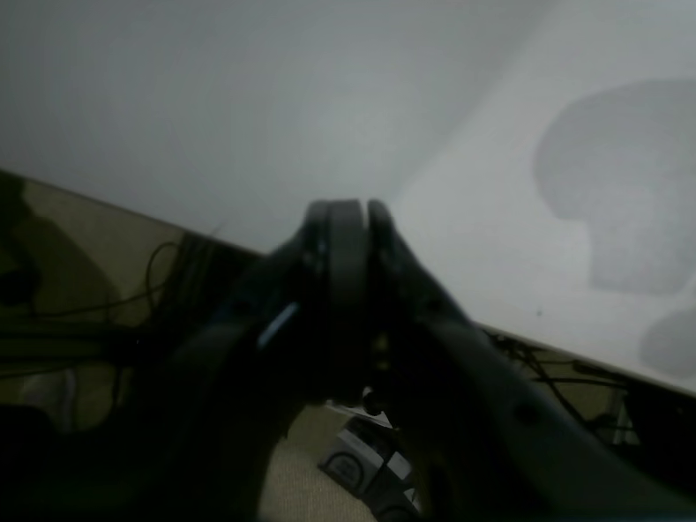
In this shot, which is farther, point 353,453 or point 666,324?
point 353,453

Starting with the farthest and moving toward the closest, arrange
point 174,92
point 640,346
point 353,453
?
point 353,453 → point 174,92 → point 640,346

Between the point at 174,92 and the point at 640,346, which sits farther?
the point at 174,92

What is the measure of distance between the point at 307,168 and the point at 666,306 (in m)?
0.139

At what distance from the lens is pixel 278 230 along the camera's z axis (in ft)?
0.623

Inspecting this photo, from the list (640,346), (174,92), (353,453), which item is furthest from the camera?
(353,453)

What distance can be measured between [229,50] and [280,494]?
2.858ft

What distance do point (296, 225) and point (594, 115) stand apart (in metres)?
0.120

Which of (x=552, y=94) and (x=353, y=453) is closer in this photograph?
(x=552, y=94)

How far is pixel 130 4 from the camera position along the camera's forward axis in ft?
0.765

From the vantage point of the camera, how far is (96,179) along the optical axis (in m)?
0.212

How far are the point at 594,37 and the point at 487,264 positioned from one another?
0.100 m

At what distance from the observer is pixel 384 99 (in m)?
0.196

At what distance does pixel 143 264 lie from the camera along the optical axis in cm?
97.4

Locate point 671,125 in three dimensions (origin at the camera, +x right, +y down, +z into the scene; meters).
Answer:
(0.117, -0.049, 0.173)

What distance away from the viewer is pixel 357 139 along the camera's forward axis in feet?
0.635

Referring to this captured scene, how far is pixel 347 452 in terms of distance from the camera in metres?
0.862

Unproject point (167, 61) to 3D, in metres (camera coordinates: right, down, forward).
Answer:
(-0.085, -0.094, 0.221)

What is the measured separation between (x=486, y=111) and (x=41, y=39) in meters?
0.220

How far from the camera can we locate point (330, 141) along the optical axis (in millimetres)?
196

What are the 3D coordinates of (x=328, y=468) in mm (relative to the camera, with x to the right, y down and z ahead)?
(-35, 374, 863)

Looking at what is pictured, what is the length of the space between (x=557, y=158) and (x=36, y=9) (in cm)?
26.2

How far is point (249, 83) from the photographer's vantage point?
0.210 metres
